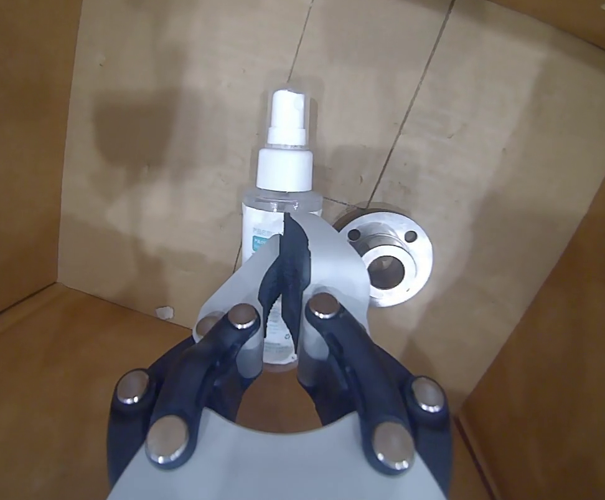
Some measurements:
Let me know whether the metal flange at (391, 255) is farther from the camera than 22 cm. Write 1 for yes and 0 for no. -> 0
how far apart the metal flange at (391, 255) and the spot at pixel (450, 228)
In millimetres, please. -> Roughly 35 mm.
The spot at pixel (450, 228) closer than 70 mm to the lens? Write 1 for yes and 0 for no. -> 0
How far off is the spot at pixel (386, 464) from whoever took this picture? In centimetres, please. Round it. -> Maybe 5 cm.
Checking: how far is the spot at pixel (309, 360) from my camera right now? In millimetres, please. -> I'd estimate 90 mm.
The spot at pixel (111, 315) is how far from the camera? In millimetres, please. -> The camera is 181 mm from the spot at pixel (111, 315).
